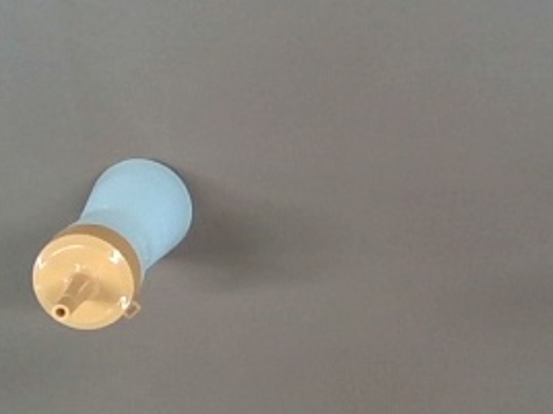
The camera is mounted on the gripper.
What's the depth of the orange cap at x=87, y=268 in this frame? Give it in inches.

Approx. 16 inches

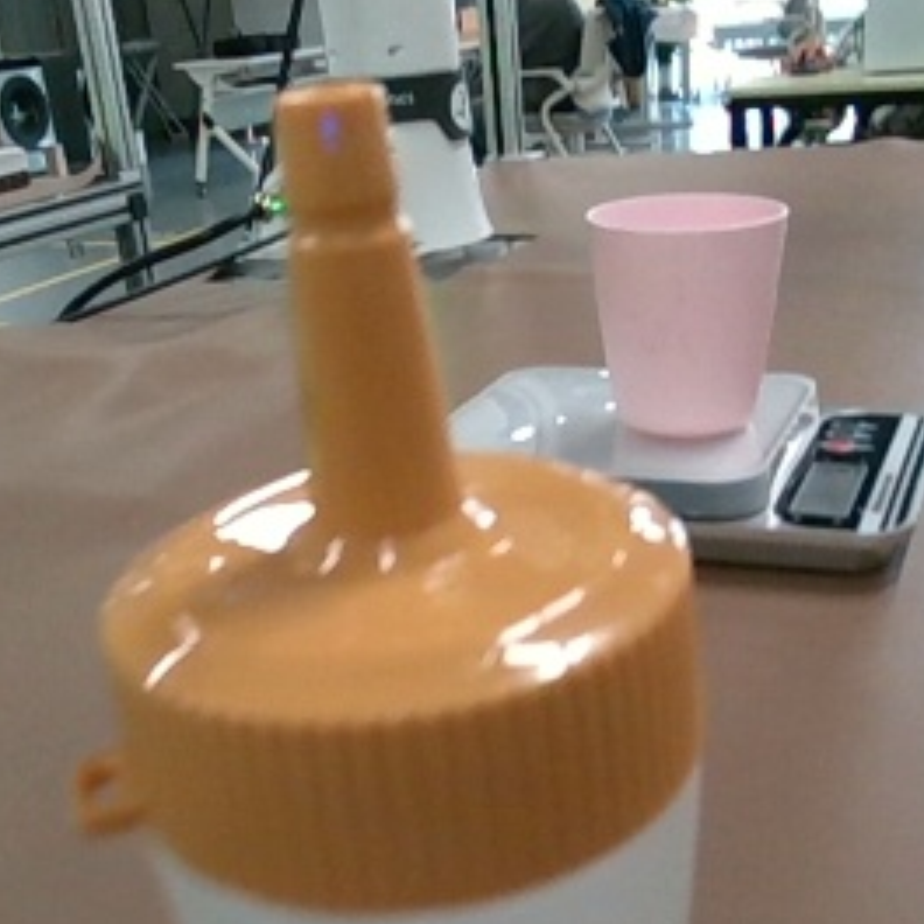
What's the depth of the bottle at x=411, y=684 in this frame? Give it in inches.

Approx. 4 inches

